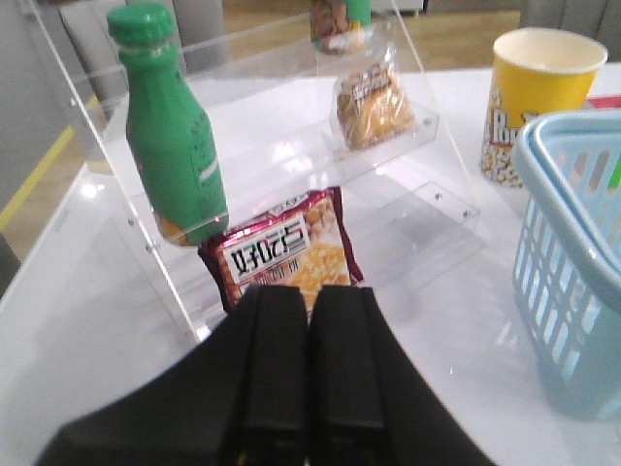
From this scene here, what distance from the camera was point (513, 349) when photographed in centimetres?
45.3

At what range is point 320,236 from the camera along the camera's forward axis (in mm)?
444

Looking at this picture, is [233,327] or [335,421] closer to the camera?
[335,421]

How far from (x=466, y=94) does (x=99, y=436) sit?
2.813 ft

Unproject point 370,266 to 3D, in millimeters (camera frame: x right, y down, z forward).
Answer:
(66, 62, 538)

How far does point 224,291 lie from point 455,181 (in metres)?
0.380

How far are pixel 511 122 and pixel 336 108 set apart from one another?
0.711 feet

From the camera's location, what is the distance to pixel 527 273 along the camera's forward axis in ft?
1.484

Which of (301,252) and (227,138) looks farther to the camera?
(227,138)

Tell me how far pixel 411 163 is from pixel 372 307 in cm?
60.4

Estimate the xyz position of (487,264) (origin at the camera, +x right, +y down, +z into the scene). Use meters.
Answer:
(0.197, 0.059, 0.535)

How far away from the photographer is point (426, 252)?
552 millimetres

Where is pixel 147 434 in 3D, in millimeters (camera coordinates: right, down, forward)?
(-21, 29, 63)

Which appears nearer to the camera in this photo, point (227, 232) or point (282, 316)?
point (282, 316)

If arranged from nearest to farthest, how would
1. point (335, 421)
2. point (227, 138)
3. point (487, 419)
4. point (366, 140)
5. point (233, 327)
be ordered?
point (335, 421) < point (233, 327) < point (487, 419) < point (366, 140) < point (227, 138)

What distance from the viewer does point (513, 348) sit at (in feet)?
1.485

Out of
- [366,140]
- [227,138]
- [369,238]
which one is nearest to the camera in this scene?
[366,140]

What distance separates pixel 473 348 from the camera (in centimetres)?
45.5

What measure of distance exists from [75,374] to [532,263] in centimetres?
43.6

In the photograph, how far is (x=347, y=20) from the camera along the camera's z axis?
0.493 metres

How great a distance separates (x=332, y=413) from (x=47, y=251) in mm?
603

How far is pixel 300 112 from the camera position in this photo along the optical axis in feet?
2.690

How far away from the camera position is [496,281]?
1.695ft
